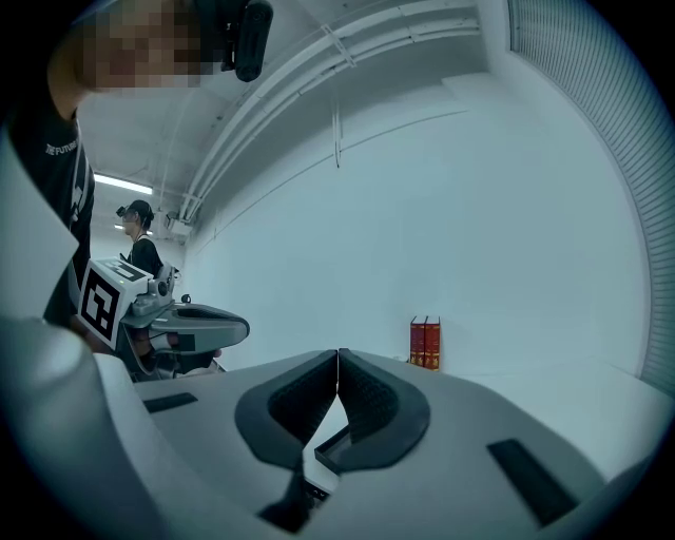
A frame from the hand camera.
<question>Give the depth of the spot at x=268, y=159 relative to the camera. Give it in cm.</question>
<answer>160cm</answer>
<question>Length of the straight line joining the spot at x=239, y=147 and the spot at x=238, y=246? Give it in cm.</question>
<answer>112cm</answer>
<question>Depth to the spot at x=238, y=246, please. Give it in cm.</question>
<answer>165cm</answer>
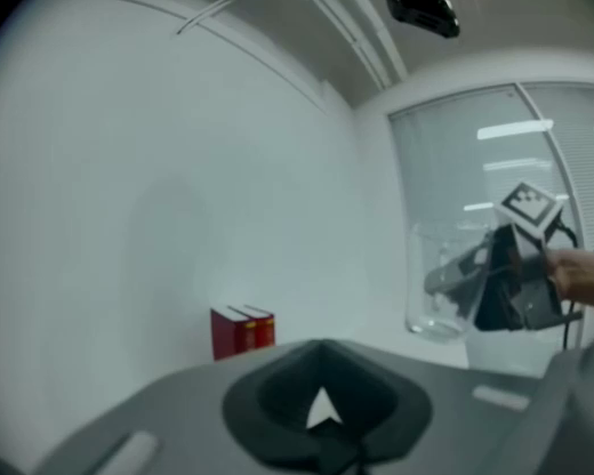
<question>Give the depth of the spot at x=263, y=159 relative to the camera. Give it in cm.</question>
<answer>60cm</answer>
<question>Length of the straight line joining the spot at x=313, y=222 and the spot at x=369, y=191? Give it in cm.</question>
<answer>65cm</answer>
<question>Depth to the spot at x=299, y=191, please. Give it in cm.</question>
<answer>71cm</answer>
